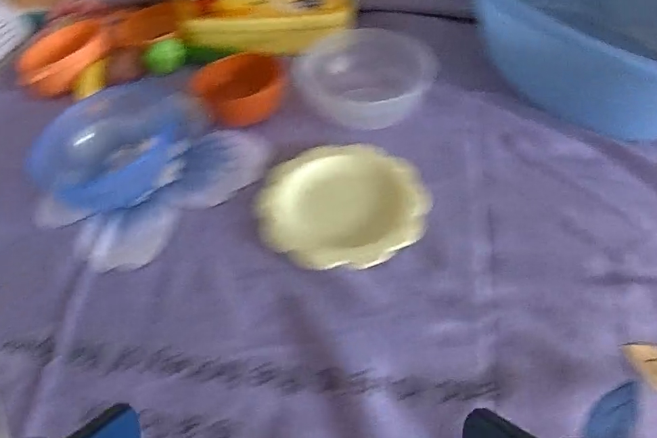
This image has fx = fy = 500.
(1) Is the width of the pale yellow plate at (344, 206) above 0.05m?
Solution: yes
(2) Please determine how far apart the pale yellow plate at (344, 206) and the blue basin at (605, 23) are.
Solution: 37.0cm
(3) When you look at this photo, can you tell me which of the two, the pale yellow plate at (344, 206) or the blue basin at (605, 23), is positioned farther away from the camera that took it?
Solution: the blue basin
